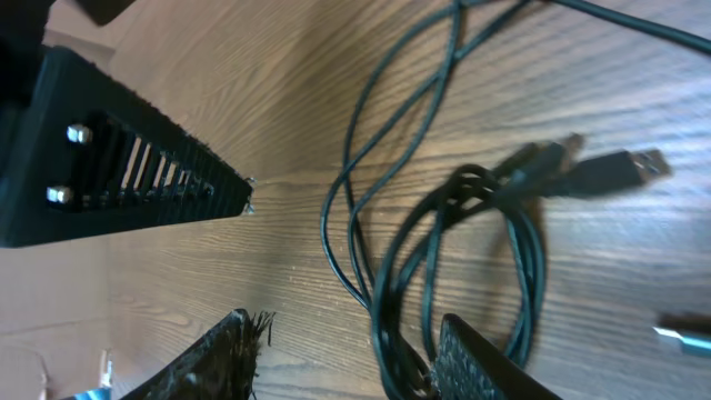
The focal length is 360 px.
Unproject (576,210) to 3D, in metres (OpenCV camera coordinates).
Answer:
(0.104, 0.006, 0.166)

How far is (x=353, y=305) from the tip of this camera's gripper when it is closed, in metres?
0.177

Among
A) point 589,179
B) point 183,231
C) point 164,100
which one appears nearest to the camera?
point 589,179

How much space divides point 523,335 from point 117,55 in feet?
3.239

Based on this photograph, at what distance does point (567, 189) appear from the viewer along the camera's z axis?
168 mm

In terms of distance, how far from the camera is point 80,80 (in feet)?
0.378

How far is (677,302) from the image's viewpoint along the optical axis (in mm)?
141

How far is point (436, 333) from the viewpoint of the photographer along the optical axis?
216 millimetres

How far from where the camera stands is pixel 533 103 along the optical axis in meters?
0.180

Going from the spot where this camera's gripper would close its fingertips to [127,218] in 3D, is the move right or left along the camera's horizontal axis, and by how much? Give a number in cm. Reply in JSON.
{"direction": "left", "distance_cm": 8.4}

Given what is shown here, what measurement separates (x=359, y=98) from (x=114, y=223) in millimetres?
183

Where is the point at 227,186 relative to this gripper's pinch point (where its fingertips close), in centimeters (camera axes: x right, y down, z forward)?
(-5.2, -4.0, 5.7)

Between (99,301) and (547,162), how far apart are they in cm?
96.6

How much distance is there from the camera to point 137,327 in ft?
2.197

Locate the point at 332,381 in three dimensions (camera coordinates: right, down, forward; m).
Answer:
(-0.015, 0.144, 0.282)

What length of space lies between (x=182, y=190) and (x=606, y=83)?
0.187 meters

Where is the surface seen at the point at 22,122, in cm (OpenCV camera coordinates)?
(-10.2, -2.3, 11.0)

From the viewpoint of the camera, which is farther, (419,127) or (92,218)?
(419,127)

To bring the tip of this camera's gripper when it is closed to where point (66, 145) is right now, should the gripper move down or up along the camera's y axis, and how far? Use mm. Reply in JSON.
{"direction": "up", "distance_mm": 52}

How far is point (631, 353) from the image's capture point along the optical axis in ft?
0.494

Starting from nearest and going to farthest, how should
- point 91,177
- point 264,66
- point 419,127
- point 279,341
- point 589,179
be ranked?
1. point 91,177
2. point 589,179
3. point 419,127
4. point 279,341
5. point 264,66

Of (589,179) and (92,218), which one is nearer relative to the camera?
(92,218)

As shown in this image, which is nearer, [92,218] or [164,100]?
[92,218]

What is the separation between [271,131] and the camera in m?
0.349

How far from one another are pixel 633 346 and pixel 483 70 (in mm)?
149

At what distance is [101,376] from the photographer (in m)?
0.801

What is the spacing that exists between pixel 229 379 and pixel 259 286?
0.301m
